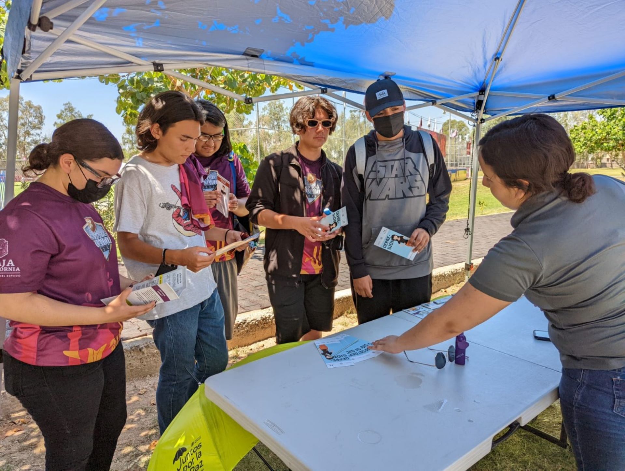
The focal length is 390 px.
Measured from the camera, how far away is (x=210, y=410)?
155cm

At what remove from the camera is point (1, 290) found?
120 centimetres

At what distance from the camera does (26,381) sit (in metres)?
1.33

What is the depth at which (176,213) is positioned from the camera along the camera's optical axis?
179 centimetres

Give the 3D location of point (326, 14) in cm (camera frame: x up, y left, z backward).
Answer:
(118, -7, -209)

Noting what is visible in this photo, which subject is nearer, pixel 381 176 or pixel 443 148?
pixel 381 176

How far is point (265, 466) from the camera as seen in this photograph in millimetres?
2143

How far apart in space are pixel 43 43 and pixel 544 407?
2604mm

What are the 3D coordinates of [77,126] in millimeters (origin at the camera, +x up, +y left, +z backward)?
(383, 828, -1382)

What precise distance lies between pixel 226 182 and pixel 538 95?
313 cm

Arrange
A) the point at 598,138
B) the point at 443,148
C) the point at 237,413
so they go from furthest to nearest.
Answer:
the point at 443,148, the point at 598,138, the point at 237,413

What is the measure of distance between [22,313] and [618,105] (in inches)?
199

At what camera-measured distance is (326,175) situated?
8.26ft

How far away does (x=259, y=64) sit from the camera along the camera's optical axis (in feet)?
8.63

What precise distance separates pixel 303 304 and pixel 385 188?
2.94ft

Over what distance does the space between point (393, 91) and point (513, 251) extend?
1.44 metres

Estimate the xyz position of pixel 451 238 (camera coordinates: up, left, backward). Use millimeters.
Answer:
(-74, -3154, -8883)

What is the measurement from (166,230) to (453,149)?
76.1 feet

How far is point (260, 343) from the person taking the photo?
3693 mm

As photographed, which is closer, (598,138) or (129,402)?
(129,402)

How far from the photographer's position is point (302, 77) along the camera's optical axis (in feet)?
9.82

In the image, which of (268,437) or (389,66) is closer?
(268,437)

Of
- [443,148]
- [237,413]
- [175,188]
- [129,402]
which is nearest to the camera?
[237,413]
